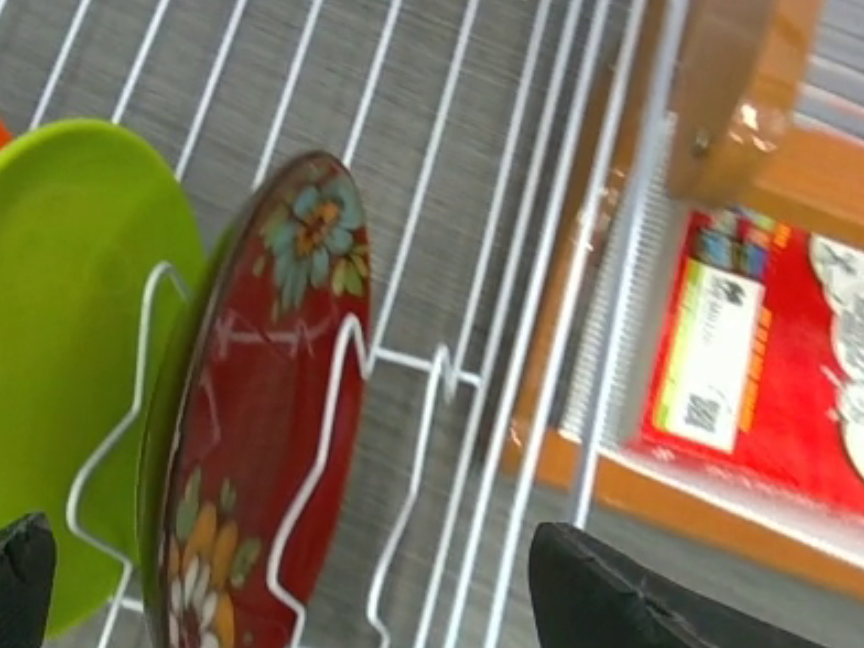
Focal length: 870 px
fingers to the dish rack near (402, 40) forward along the tool axis ... 28.8 centimetres.
sideways alignment to the dish rack near (402, 40) ... Right: 4.2 centimetres.
